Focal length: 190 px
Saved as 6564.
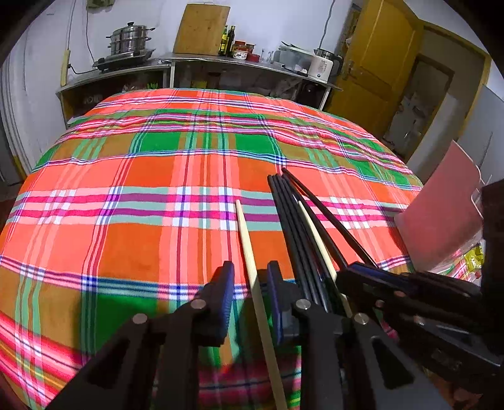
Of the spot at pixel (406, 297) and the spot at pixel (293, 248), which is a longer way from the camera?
The spot at pixel (293, 248) is further.

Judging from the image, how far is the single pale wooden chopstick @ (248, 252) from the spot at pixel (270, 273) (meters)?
The distance is about 0.032 m.

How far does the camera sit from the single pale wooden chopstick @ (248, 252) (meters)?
Roughly 0.134 m.

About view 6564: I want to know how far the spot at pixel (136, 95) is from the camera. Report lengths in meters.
0.314 m.

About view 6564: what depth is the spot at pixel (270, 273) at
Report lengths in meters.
0.105 m from the camera.

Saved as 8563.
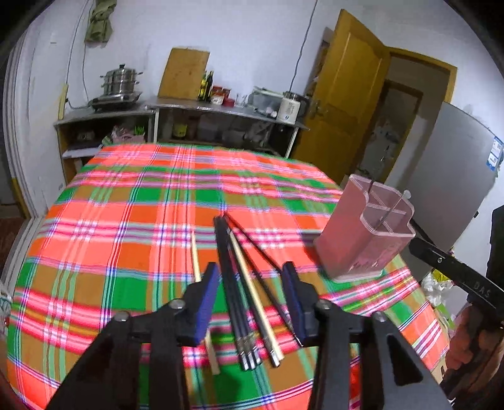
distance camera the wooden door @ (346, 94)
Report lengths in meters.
About 1.306 m from the camera.

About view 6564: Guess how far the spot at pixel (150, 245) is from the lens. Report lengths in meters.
That's 0.121 m.

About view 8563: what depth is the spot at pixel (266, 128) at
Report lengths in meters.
That's 1.570 m.

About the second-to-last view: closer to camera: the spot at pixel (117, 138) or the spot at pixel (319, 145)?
Pretty sure it's the spot at pixel (117, 138).

